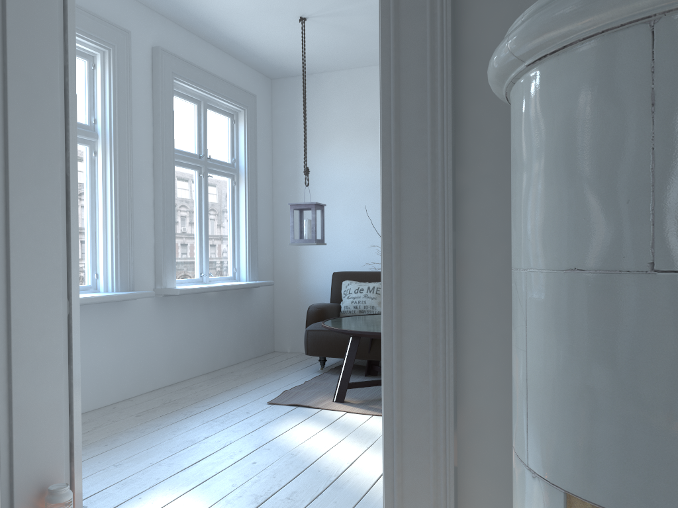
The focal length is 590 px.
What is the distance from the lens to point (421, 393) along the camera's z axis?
1.39 m

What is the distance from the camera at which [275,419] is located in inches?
139

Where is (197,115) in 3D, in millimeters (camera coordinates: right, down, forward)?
(-1192, -1261, 4951)

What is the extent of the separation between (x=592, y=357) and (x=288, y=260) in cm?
529

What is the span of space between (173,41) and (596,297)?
4482mm

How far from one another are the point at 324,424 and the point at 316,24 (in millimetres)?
3081

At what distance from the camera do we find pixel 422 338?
1.39 m

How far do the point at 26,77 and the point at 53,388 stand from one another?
1.09m

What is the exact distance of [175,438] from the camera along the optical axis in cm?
316

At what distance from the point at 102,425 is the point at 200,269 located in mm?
1810

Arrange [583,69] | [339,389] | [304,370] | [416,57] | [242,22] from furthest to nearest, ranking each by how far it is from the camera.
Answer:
[304,370] > [242,22] > [339,389] > [416,57] > [583,69]

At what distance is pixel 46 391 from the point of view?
207cm

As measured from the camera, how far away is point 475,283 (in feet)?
4.58

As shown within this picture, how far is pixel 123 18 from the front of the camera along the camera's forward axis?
405 centimetres

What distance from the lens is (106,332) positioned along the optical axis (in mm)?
3892

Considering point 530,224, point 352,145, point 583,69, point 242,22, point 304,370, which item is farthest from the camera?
point 352,145

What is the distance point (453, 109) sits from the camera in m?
1.37

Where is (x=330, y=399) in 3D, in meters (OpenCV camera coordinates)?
(-0.06, 0.92, 3.97)

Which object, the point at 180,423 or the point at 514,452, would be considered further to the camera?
the point at 180,423

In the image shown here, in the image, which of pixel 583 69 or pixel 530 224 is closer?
pixel 583 69

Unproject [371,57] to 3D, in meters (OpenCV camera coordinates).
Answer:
(0.30, -1.91, 5.41)

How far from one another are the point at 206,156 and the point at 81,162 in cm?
136
